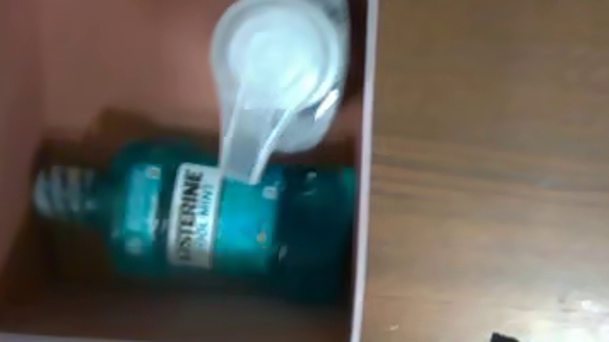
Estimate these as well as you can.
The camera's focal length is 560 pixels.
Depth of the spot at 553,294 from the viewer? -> Approx. 34.7 centimetres
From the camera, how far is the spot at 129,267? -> Approx. 33.0 centimetres
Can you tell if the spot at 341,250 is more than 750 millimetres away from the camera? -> No
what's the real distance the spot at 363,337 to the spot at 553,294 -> Approx. 12.5 centimetres
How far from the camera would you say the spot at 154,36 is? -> Approx. 33.1 centimetres
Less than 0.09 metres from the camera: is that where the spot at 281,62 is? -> No
